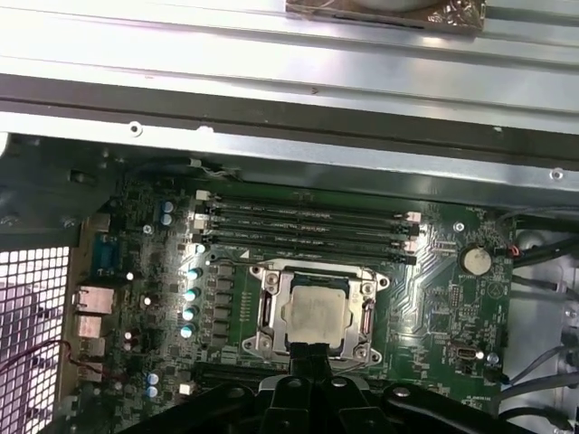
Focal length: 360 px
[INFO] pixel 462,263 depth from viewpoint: 26 cm.
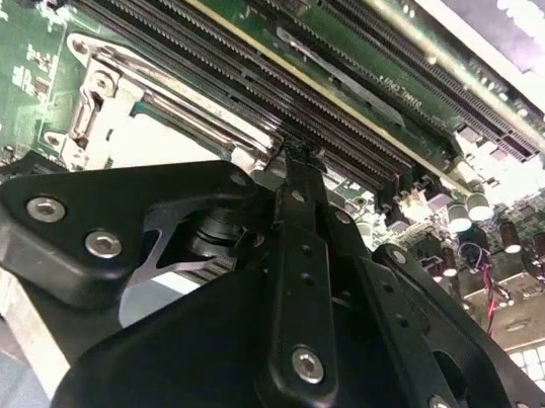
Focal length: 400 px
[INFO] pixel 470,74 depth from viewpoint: 5 cm.
